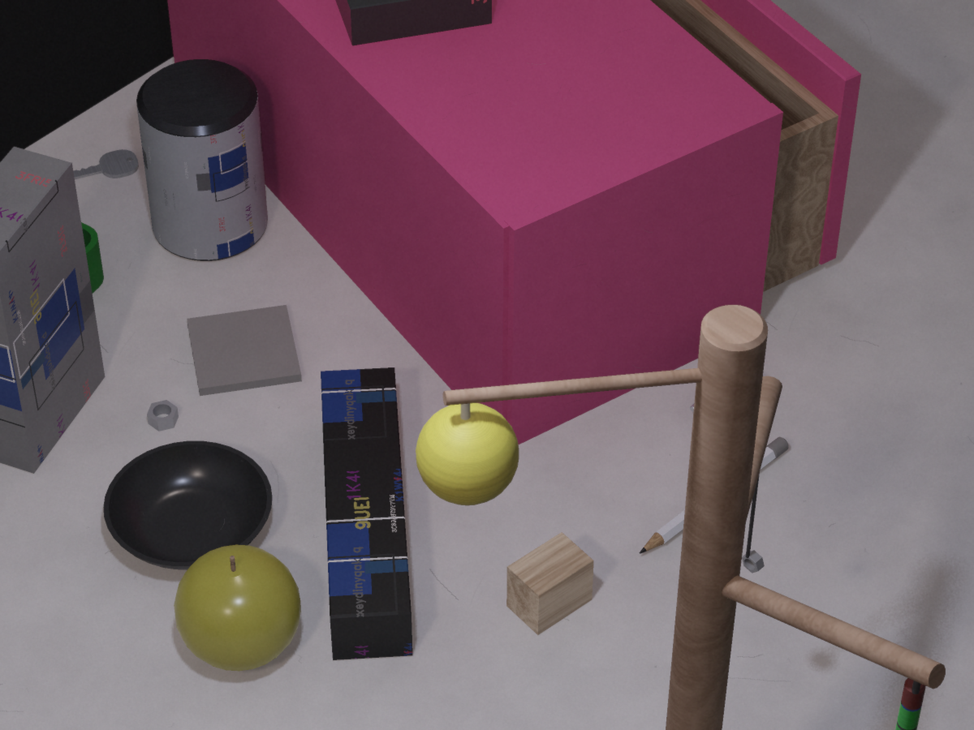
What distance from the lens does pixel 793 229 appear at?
1498 mm

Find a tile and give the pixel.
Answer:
(243, 350)

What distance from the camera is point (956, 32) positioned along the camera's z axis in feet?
5.655

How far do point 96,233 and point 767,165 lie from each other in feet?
1.378

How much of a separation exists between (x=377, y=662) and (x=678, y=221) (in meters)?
0.303

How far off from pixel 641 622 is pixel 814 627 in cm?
36.6

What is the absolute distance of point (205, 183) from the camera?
1504 millimetres

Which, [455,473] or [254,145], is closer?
[455,473]

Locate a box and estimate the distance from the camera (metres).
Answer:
(365,516), 1.353 metres

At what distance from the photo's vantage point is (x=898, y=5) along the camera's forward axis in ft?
5.729

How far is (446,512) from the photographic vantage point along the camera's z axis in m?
1.405

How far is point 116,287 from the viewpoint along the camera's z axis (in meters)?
1.537

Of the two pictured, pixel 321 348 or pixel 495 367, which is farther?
pixel 321 348

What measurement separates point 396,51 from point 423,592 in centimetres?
31.7

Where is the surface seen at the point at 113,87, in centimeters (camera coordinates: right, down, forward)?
(-30.8, -22.9, 202.0)

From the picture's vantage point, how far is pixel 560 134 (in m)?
1.377

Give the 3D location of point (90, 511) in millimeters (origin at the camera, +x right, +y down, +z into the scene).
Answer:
(-227, 84, 1405)

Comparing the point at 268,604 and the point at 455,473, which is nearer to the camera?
the point at 455,473

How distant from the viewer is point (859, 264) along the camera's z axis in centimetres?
155.4
